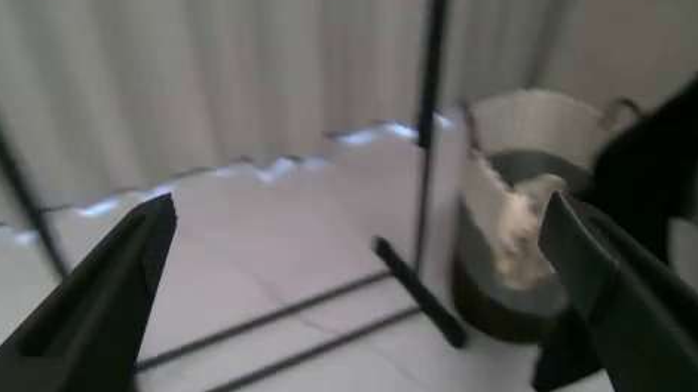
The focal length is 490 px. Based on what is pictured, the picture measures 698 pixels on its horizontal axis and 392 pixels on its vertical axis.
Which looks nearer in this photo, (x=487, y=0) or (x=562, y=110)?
(x=562, y=110)

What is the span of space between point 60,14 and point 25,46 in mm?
114

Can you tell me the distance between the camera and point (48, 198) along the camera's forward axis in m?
1.373

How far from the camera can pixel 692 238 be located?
147.9 centimetres

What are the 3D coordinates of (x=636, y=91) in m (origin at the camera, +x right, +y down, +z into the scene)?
(0.912, -0.331, 1.607)

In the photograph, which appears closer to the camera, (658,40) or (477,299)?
(477,299)

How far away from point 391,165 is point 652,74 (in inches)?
33.27

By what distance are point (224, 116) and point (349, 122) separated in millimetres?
494

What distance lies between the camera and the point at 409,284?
1270 mm

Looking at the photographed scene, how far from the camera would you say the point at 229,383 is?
3.385 feet

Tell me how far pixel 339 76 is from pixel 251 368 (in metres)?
1.005

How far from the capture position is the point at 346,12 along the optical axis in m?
1.511

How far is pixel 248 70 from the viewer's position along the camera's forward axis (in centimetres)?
145.9

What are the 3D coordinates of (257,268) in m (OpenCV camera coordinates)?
(-0.255, 0.202, 1.332)

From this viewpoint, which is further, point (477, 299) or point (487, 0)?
point (487, 0)

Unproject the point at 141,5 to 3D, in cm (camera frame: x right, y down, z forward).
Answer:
(-52.2, -48.1, 121.1)

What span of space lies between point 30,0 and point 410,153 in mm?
1214

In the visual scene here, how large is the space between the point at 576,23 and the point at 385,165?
814mm

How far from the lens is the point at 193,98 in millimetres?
1434

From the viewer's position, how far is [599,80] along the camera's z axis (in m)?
1.703

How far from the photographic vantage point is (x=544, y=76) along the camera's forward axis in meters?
1.869
